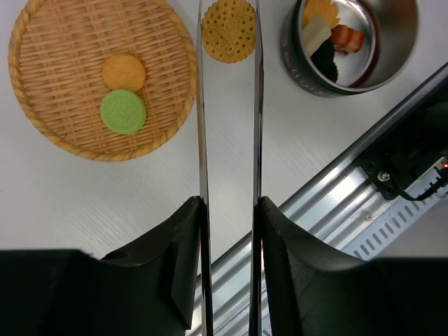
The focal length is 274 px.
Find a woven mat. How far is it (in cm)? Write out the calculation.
Location: (56, 63)
Opposite edges: (11, 81), (196, 81)
Apparent size = 196 - 11 = 185 px
True size ≈ 17.5 cm
Distance = focal length * true size / apparent size = 274 * 17.5 / 185 = 25.9 cm
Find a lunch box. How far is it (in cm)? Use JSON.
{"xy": [301, 70], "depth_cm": 26.4}
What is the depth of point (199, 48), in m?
0.285
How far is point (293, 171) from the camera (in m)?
0.322
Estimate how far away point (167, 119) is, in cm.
28.2
